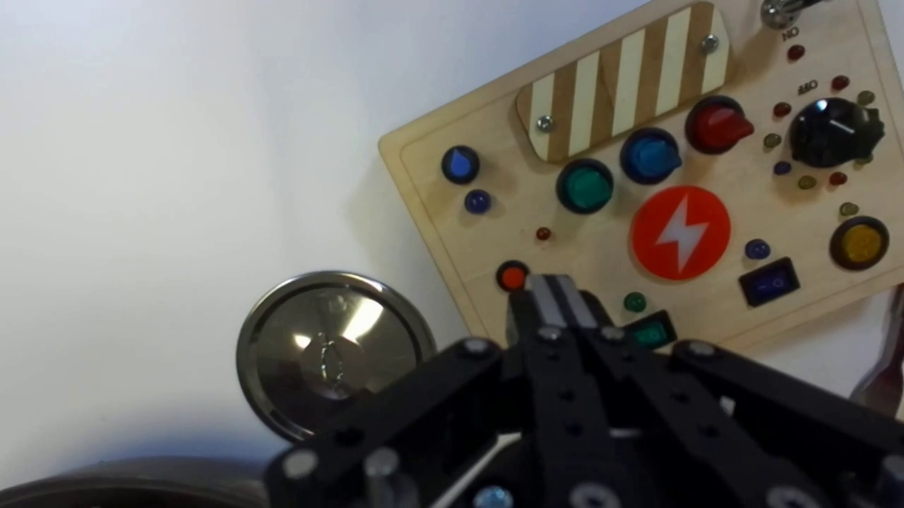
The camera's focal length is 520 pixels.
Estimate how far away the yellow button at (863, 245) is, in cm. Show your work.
True size ≈ 1.5 cm
Endpoints: (850, 228), (873, 258)
Size in the image = sqrt((873 - 850)^2 + (258 - 228)^2) = 38 px
Distance from the camera = focal length * true size / size in the image = 520 * 1.5 / 38 = 20.5 cm
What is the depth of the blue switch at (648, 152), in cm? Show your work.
True size ≈ 2.1 cm
Endpoints: (641, 129), (658, 182)
Size in the image = sqrt((658 - 641)^2 + (182 - 129)^2) = 56 px
Distance from the camera = focal length * true size / size in the image = 520 * 2.1 / 56 = 19.5 cm
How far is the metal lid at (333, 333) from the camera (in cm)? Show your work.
True size ≈ 9.6 cm
Endpoints: (244, 392), (397, 293)
Size in the image = sqrt((397 - 244)^2 + (392 - 293)^2) = 182 px
Distance from the camera = focal length * true size / size in the image = 520 * 9.6 / 182 = 27.4 cm
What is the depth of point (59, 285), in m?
0.262
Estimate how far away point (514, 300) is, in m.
0.161
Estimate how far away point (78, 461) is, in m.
0.287
